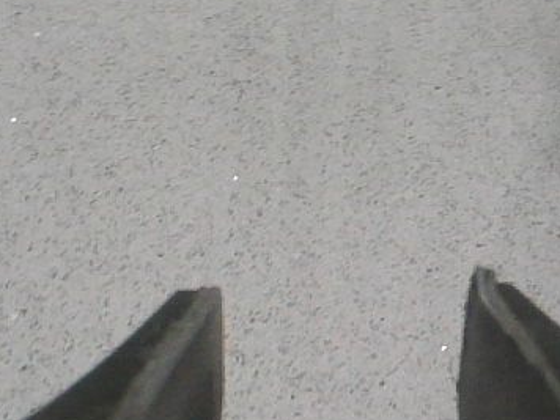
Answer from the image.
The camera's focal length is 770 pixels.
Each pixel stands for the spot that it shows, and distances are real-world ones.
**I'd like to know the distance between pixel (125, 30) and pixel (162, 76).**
51 millimetres

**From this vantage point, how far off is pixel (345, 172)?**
431 millimetres

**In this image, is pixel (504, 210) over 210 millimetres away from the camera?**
yes

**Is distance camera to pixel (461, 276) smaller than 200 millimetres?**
no

